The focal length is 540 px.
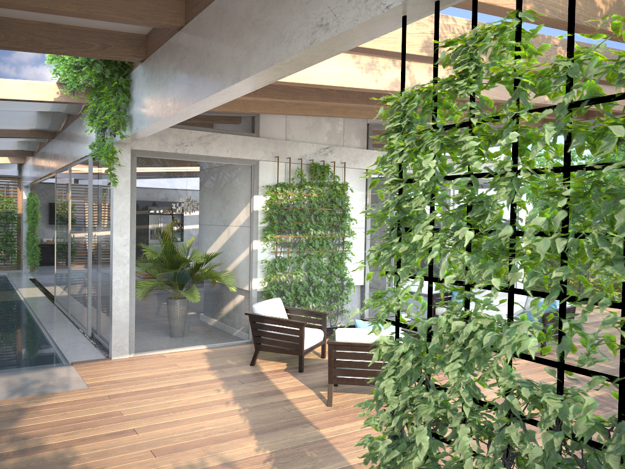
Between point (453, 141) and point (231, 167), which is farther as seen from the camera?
point (231, 167)

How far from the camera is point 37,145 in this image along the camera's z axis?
13720mm

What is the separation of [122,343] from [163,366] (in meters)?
0.73

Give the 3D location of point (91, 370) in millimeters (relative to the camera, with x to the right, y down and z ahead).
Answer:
(-2565, 1581, 6275)

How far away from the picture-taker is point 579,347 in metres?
7.95

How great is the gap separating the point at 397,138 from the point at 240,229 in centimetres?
561

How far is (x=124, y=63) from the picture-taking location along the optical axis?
6244 millimetres

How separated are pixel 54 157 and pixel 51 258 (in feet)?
31.8

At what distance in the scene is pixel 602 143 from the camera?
5.11 ft

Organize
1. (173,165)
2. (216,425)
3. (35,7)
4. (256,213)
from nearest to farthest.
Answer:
(35,7)
(216,425)
(173,165)
(256,213)

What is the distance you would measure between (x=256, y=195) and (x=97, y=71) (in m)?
2.78

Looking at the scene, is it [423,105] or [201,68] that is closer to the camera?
[423,105]

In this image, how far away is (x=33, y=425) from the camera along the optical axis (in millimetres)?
4614

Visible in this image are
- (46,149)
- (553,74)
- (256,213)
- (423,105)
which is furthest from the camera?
(46,149)

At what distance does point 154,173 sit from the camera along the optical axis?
23.2ft

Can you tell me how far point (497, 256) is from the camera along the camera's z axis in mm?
2028

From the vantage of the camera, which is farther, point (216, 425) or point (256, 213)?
point (256, 213)

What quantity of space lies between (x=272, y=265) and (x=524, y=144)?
614 centimetres

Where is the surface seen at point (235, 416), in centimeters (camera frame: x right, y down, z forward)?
(-70, 165, 491)

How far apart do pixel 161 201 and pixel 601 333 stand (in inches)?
290

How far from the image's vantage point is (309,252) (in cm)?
837

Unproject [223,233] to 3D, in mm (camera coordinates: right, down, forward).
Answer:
(-1250, -13, 7617)

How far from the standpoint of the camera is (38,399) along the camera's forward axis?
5.28m
